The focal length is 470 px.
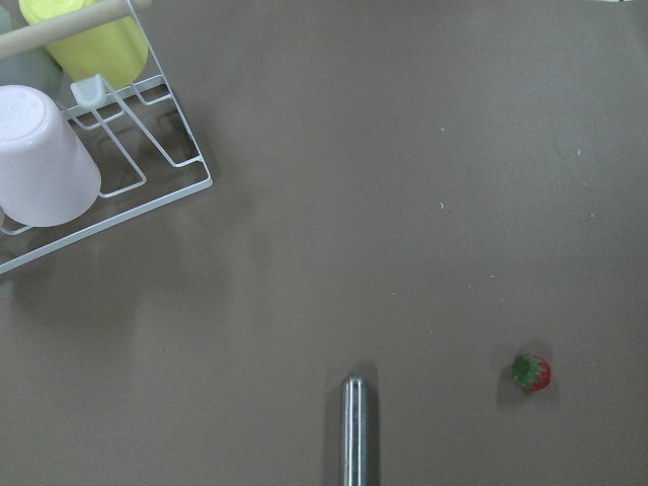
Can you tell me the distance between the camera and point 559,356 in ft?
1.434

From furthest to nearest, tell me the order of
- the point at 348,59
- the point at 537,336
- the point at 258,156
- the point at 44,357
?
the point at 348,59
the point at 258,156
the point at 537,336
the point at 44,357

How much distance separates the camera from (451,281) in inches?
17.82

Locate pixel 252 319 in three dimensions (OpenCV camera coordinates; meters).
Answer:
(-0.066, 0.068, 0.432)

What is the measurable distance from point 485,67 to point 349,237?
0.257 metres

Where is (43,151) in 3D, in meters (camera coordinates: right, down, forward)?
(-0.186, -0.062, 0.311)

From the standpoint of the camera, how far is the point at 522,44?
0.541 metres

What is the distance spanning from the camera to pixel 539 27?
0.550m

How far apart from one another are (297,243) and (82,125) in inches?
9.78

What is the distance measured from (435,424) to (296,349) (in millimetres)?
139

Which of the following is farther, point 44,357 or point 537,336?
point 537,336

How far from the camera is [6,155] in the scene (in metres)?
0.298

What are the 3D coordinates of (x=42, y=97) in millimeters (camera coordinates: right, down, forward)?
(-188, -98, 312)

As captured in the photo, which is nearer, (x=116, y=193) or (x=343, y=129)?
(x=116, y=193)

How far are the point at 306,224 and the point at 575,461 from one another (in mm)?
321

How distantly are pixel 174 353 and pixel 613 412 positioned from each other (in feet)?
1.307

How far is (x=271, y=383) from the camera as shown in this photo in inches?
16.39

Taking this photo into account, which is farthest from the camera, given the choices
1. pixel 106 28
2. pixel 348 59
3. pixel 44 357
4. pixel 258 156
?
pixel 348 59

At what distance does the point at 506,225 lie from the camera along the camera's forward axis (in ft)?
1.553

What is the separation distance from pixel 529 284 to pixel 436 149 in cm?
16.4

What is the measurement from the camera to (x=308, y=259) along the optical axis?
45.1 centimetres

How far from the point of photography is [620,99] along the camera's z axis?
52.6cm

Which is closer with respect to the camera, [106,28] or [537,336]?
[106,28]
